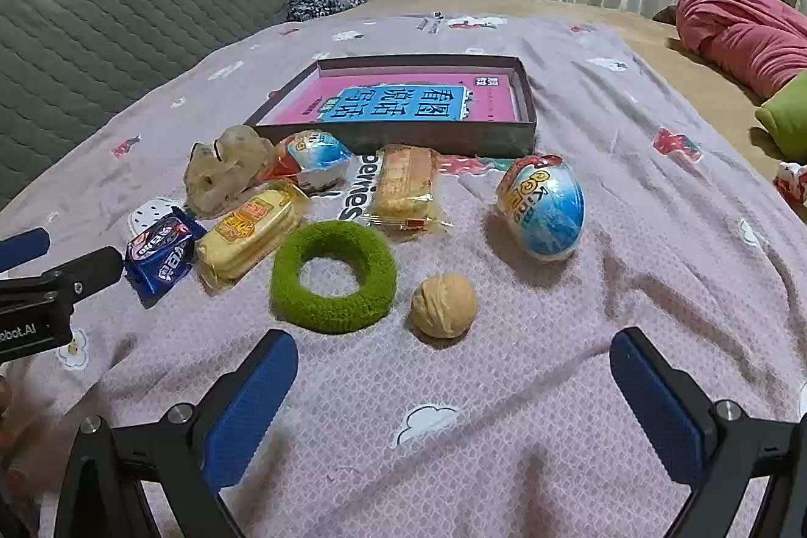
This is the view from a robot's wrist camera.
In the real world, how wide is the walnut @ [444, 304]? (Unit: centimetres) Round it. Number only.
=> 3
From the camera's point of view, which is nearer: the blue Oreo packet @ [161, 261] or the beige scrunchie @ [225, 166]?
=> blue Oreo packet
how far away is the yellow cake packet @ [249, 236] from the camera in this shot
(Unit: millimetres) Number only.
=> 215
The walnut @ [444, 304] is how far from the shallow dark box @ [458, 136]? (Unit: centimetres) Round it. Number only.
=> 20
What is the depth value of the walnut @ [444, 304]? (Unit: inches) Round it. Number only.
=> 7
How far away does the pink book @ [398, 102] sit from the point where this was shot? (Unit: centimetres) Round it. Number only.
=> 43
